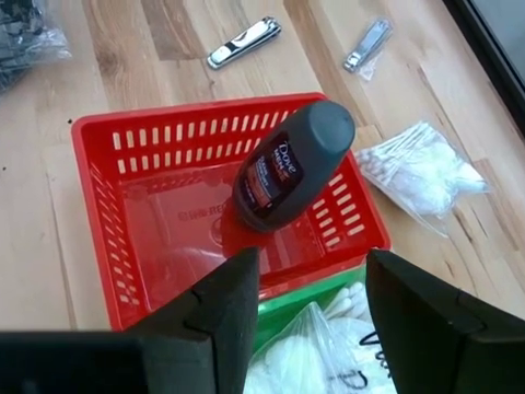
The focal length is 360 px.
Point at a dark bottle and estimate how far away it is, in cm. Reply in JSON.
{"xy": [292, 163], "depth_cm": 17.0}
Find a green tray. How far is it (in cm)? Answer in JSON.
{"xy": [277, 311], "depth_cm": 17.6}
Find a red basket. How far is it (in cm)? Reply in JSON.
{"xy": [161, 157], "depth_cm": 22.5}
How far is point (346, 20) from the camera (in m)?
0.363
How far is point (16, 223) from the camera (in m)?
0.203
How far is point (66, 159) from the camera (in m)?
0.225
